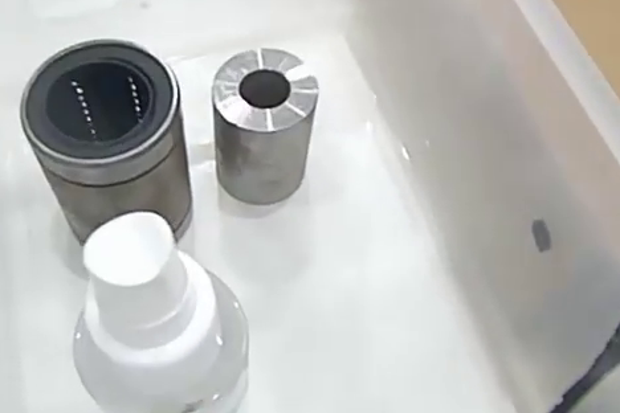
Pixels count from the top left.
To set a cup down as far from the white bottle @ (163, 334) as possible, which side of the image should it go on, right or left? Right
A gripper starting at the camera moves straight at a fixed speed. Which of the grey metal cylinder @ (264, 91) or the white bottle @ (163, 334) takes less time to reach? The white bottle
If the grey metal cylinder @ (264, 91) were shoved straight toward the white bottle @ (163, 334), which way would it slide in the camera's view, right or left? Left
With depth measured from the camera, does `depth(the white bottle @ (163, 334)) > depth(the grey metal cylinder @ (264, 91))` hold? No
